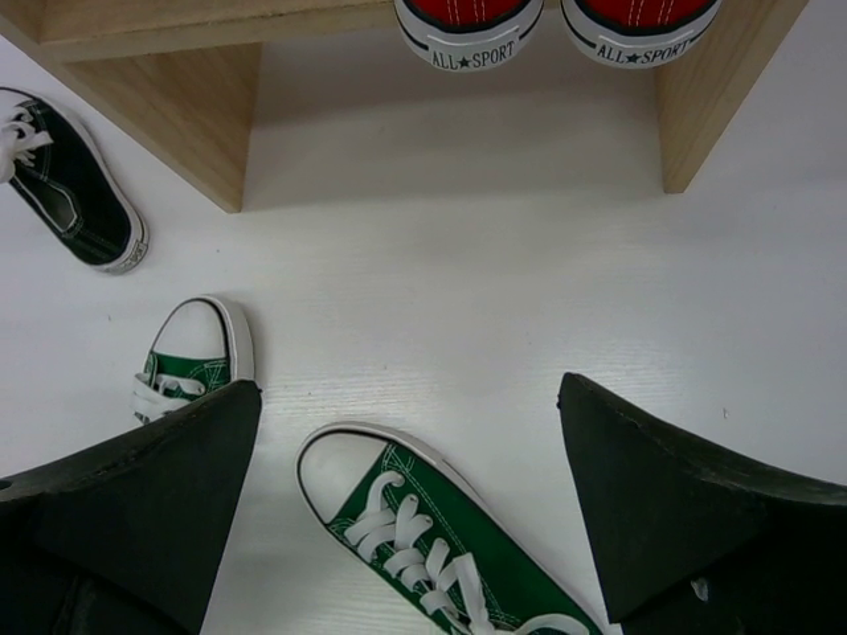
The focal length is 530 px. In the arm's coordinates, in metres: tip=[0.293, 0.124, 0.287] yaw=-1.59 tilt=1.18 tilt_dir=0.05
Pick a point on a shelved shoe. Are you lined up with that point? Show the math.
Shelved shoe: pixel (625, 33)
Spot straight below the gripper: (485, 448)
Gap right in the picture ≈ 0.080 m
Gap up in the picture ≈ 0.135 m
Picture right, in the arm's axes = (cos(yaw), sin(yaw)) = (cos(-1.59), sin(-1.59)) = (-0.019, -1.000)
Picture up, in the arm's axes = (-sin(yaw), cos(yaw)) = (1.000, -0.019)
Move = gap right × picture right + gap up × picture up = 0.080 × (-0.019, -1.000) + 0.135 × (1.000, -0.019) = (0.133, -0.083) m
Target = tip + move = (0.293, 0.124) + (0.133, -0.083) = (0.426, 0.041) m
Distance to move = √(0.133² + (-0.083)²) = 0.157 m
Lined up (within 0.02 m)? 0.157 ≥ 0.02, so no
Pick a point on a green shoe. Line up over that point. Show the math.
Green shoe: pixel (201, 351)
Spot straight below the gripper: (485, 448)
Gap right in the picture ≈ -0.219 m
Gap up in the picture ≈ 0.078 m
Picture right, in the arm's axes = (cos(yaw), sin(yaw)) = (cos(-1.59), sin(-1.59)) = (-0.019, -1.000)
Picture up, in the arm's axes = (-sin(yaw), cos(yaw)) = (1.000, -0.019)
Move = gap right × picture right + gap up × picture up = -0.219 × (-0.019, -1.000) + 0.078 × (1.000, -0.019) = (0.082, 0.218) m
Target = tip + move = (0.293, 0.124) + (0.082, 0.218) = (0.375, 0.342) m
Distance to move = √(0.082² + 0.218²) = 0.233 m
Lined up before moving (within 0.02 m)? 0.233 ≥ 0.02, so no
